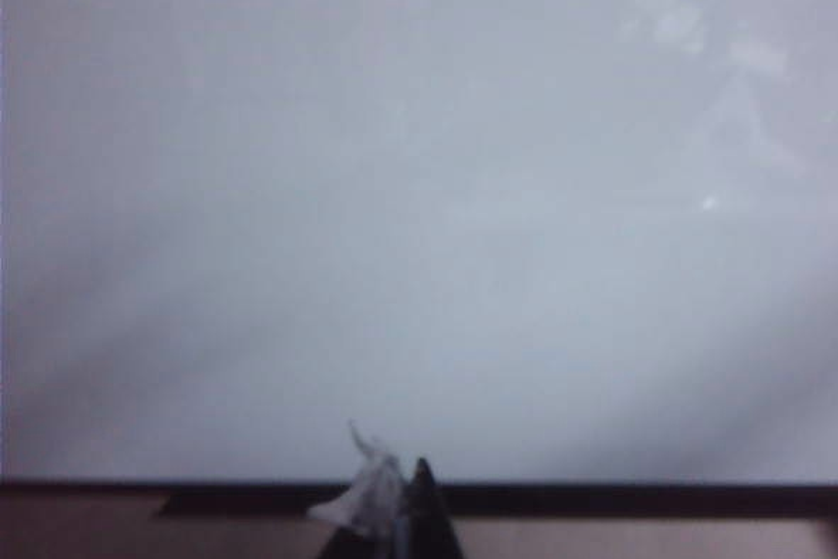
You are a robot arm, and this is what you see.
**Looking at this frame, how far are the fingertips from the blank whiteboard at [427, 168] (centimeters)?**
38.1 centimeters

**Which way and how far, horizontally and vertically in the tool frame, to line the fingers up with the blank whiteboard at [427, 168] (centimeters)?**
left: 2.2 centimeters and down: 11.0 centimeters

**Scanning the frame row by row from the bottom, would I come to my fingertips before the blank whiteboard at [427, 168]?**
yes

